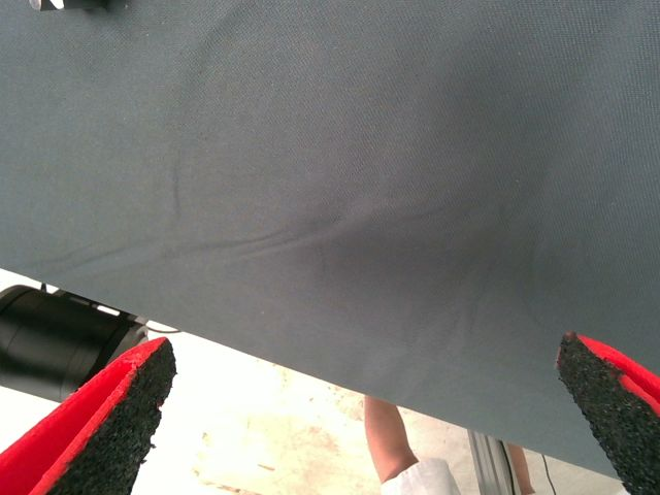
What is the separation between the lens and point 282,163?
176mm

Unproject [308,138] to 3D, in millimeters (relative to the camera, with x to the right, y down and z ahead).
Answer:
(-10, -49, 169)

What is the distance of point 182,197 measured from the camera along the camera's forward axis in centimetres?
18.9

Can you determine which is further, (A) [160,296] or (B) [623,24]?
(A) [160,296]

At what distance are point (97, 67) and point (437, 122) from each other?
139 mm

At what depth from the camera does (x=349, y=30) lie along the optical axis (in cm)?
14.5

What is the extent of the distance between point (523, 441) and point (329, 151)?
24.6 centimetres

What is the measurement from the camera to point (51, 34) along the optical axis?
0.153 metres

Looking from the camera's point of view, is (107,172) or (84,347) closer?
(107,172)

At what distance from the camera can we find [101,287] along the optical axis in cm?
22.4

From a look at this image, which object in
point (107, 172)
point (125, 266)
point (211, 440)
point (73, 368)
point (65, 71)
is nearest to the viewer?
point (65, 71)

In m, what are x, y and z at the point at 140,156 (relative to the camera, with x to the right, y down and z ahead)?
(-0.087, -0.045, 0.179)

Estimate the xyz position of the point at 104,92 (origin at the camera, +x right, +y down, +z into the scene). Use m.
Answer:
(-0.095, -0.068, 0.164)

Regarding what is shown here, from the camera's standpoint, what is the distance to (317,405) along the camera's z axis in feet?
5.760

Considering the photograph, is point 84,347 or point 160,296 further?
point 84,347

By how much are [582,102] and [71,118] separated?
8.33 inches

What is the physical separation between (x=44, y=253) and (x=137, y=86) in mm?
115

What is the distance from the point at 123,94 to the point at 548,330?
0.239 m

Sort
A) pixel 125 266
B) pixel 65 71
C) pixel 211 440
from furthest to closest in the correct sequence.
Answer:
pixel 211 440 → pixel 125 266 → pixel 65 71

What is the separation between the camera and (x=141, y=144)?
176 millimetres

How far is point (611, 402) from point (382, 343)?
0.157 m

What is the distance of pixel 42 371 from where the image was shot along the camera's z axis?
44.3 cm

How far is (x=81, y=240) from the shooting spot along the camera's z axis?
207 millimetres
